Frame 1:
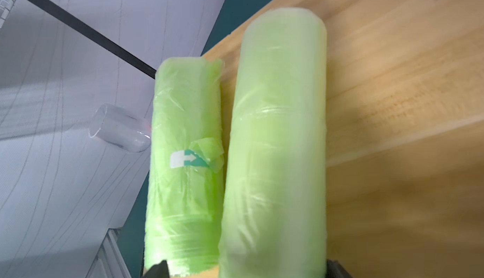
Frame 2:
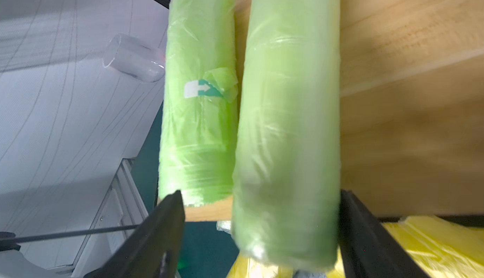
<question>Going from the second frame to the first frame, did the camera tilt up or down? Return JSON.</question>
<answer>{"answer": "up"}</answer>
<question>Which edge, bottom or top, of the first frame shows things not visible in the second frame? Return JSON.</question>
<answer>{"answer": "top"}</answer>
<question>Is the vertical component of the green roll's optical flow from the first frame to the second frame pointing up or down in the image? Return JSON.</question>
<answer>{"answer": "up"}</answer>
